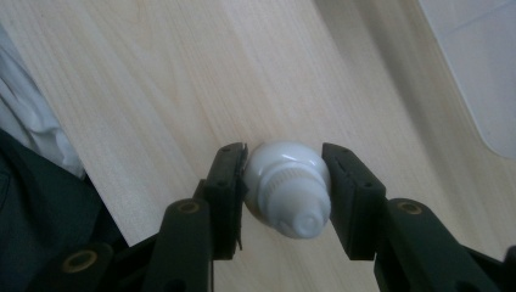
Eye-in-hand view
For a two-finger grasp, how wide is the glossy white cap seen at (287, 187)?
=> 2.7 centimeters.
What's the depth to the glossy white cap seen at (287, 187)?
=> 7.5 centimeters.
